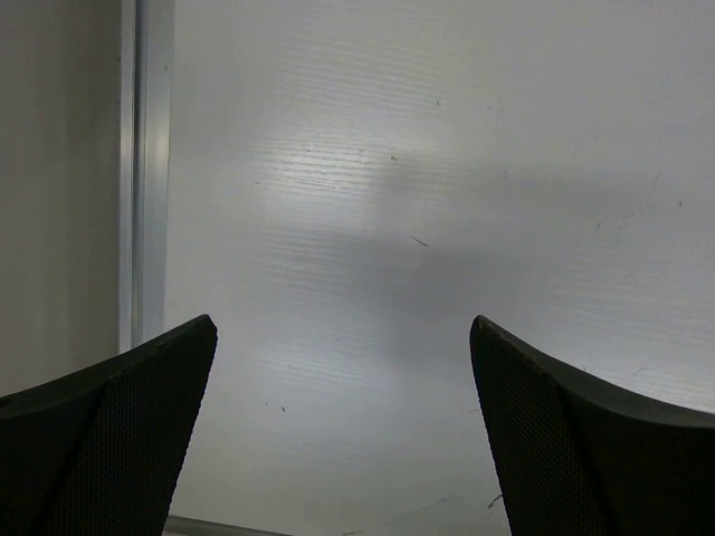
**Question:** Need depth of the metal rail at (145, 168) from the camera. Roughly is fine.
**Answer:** It's 31 cm away.

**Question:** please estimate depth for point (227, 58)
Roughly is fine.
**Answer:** Roughly 28 cm.

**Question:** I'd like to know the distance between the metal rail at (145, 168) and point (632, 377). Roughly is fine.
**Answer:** The distance is about 37 cm.

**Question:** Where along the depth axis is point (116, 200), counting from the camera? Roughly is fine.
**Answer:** That's 31 cm.

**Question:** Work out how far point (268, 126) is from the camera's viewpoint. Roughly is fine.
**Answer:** It's roughly 29 cm from the lens.

